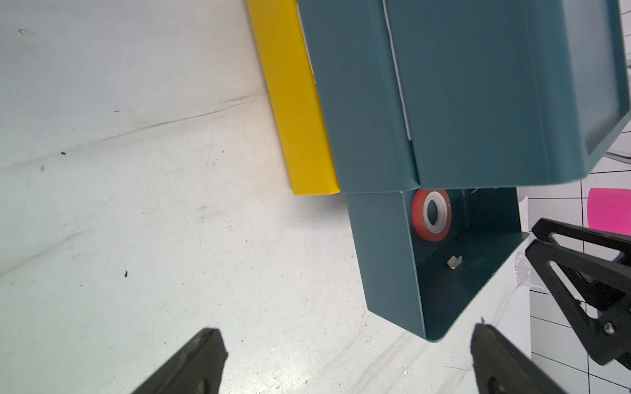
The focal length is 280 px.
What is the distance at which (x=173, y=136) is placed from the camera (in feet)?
0.733

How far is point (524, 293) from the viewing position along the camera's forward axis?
2.072ft

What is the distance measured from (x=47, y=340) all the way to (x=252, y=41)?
0.252 m

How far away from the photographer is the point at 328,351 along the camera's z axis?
0.310 metres

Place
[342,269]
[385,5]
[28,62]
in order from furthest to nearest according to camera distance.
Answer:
[342,269] > [28,62] > [385,5]

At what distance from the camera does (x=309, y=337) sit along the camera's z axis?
296 millimetres

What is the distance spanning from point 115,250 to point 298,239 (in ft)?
0.483

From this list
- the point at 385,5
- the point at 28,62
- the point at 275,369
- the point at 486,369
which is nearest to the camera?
the point at 486,369

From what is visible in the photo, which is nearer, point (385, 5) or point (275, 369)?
point (385, 5)

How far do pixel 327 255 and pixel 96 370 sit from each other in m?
0.196

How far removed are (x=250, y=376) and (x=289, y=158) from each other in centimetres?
18.6

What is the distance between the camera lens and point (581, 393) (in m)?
0.592

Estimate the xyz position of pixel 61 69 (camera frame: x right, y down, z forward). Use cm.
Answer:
(-16.3, -7.8, 18.7)

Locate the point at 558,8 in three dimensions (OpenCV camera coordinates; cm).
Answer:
(8.9, -6.5, 9.1)

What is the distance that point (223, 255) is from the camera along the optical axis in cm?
24.6

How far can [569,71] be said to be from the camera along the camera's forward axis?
9.4 centimetres

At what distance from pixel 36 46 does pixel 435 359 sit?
0.538 meters

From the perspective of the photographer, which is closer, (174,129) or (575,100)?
(575,100)

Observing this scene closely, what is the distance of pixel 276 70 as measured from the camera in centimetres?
23.6

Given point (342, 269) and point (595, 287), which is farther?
point (342, 269)

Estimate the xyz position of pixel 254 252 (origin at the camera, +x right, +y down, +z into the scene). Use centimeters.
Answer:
(-5.4, 4.7, 26.1)

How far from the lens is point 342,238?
0.321 m

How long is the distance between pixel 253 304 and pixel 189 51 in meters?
0.209
